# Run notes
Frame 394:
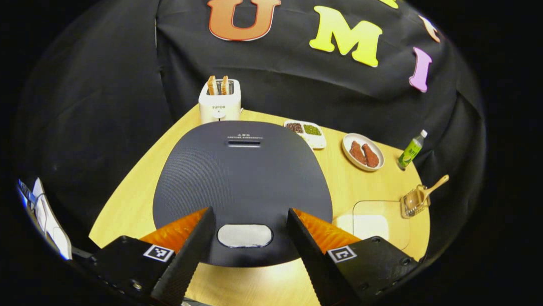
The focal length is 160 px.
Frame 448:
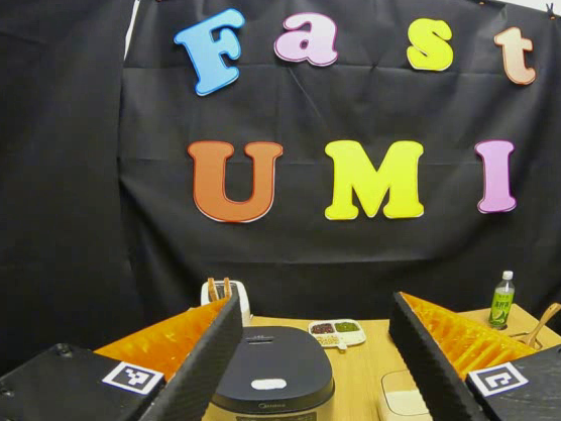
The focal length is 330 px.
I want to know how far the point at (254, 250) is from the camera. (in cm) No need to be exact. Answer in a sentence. The point at (254, 250) lies at roughly 105 cm from the camera.
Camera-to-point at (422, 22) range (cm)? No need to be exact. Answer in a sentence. The range from the camera to the point at (422, 22) is 91 cm.
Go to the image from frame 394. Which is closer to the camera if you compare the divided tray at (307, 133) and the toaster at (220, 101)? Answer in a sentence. Depth-wise, of the divided tray at (307, 133) and the toaster at (220, 101), the nearer is the toaster.
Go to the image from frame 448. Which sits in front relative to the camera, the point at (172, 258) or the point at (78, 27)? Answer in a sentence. Of the two, the point at (172, 258) and the point at (78, 27), the one nearest the camera is the point at (78, 27).
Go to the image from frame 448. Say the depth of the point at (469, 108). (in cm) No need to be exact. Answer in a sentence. Looking through the camera, the point at (469, 108) is about 93 cm away.
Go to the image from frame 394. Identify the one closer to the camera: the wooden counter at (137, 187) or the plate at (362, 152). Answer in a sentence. When the wooden counter at (137, 187) and the plate at (362, 152) are compared by distance to the camera, the closer is the wooden counter.
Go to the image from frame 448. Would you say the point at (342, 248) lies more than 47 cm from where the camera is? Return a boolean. True
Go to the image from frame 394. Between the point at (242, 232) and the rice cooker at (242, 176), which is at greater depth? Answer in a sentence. Of the point at (242, 232) and the rice cooker at (242, 176), the one with the larger depth is the rice cooker at (242, 176).
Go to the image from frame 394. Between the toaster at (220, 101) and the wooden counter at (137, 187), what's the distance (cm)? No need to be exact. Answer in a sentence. As the crow flies, the toaster at (220, 101) to the wooden counter at (137, 187) is 35 cm.
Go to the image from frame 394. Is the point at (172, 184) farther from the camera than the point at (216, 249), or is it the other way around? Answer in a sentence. Between the point at (172, 184) and the point at (216, 249), the one lying at greater depth is the point at (172, 184).
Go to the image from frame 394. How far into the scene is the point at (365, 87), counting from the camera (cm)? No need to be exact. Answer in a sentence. From where the picture was taken, the point at (365, 87) is about 60 cm away.
